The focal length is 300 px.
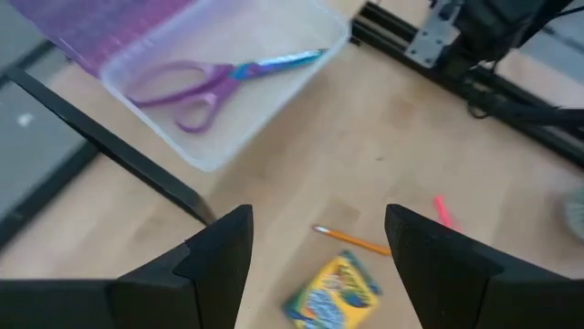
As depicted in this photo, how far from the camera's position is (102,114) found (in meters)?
0.314

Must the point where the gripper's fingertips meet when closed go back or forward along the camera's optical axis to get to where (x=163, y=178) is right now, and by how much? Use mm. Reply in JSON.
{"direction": "forward", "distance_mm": 120}

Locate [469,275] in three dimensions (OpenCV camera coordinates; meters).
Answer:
(0.038, 0.023, 0.063)

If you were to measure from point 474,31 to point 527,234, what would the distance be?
12.33 inches

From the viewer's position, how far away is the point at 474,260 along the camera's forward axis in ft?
0.212

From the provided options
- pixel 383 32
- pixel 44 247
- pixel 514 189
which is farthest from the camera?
pixel 383 32

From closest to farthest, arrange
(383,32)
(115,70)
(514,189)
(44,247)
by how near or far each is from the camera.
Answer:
(115,70), (44,247), (514,189), (383,32)

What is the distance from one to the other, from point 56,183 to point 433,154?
0.543 metres

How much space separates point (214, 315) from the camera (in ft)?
0.231

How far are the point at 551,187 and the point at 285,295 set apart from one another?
462 mm

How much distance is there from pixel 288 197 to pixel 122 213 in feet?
0.727

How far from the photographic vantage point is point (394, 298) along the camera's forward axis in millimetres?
389

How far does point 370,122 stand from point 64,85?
1.329 feet

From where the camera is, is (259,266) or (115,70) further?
(259,266)

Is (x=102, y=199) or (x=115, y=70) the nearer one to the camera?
(x=115, y=70)

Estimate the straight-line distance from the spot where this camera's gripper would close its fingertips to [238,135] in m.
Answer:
0.184

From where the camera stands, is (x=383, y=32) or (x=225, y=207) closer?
(x=225, y=207)

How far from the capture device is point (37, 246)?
0.361 meters

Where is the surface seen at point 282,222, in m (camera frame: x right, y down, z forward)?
(-0.016, 0.076, 0.407)

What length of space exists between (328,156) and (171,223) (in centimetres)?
24.0

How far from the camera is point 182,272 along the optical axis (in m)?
0.061

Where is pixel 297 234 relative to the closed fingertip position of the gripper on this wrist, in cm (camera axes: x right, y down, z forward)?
(-0.5, 7.2, 29.4)

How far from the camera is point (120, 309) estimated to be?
0.126 feet

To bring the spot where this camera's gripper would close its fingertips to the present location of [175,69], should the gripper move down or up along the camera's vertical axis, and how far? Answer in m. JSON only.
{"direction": "up", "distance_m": 0.114}

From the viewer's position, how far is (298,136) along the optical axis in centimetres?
45.6

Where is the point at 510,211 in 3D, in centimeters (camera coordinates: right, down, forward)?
(33.5, 6.8, 45.3)

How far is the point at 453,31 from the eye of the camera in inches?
21.18
